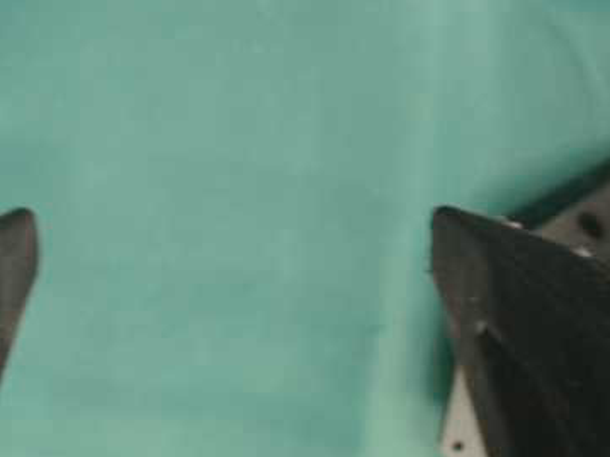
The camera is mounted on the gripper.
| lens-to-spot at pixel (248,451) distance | 48.5 centimeters. |
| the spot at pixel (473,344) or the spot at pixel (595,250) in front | The spot at pixel (473,344). |
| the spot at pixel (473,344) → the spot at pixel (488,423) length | 1.3 centimeters. |
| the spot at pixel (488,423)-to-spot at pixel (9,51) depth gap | 27.8 centimeters. |
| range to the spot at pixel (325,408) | 47.7 centimeters. |
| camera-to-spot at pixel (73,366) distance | 47.0 centimeters. |
